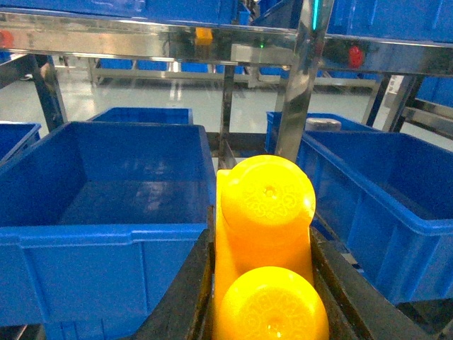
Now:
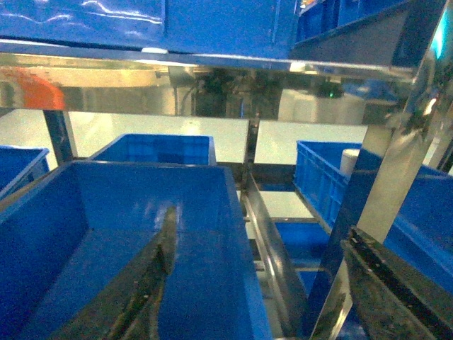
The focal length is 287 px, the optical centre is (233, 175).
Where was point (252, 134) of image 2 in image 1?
[226, 107]
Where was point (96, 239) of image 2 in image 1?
[94, 187]
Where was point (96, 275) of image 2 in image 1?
[96, 209]
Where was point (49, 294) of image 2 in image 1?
[61, 221]
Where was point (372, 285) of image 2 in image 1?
on the gripper
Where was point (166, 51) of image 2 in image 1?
[147, 18]
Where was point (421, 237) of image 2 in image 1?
[342, 164]
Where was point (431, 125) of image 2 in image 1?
[312, 64]
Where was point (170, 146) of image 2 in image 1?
[154, 118]
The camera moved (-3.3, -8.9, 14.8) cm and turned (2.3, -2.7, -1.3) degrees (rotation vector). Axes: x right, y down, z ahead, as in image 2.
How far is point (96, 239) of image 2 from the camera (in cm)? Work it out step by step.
Match in image 1: (94, 187)
Lens distortion: small
With the camera's turn undone = (94, 187) rotated by (-2.3, 2.7, 1.3) degrees = (110, 195)
Parallax in y = 195 - 239 = -44 px
Pixels from centre = 195 - 175 = 20 px
Depth = (focal length · move down - pixels from centre · move ahead) / parallax = (287 · (-8.9) - 20 · 14.8) / (-44) = (-2554.3 - 296) / (-44) = -2850.3 / (-44) = 64.8 cm
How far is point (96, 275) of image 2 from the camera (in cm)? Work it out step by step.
Match in image 1: (96, 209)
Lens distortion: small
With the camera's turn undone = (96, 209) rotated by (-2.3, 2.7, 1.3) degrees = (111, 217)
Parallax in y = 217 - 275 = -58 px
Pixels from centre = 217 - 175 = 42 px
Depth = (focal length · move down - pixels from centre · move ahead) / parallax = (287 · (-8.9) - 42 · 14.8) / (-58) = (-2554.3 - 621.6) / (-58) = -3175.9 / (-58) = 54.8 cm
